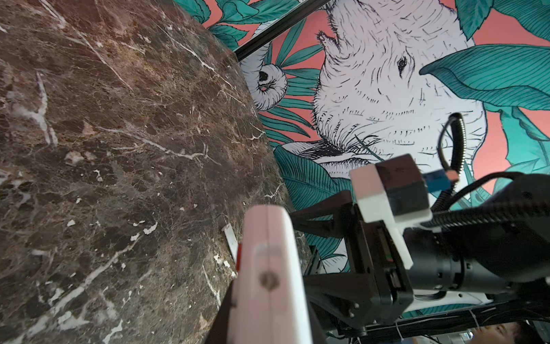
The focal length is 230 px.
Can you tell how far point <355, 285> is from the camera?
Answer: 19.7 cm, roughly.
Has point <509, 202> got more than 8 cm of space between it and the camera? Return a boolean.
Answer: true
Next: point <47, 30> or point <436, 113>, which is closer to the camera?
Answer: Point <47, 30> is closer to the camera.
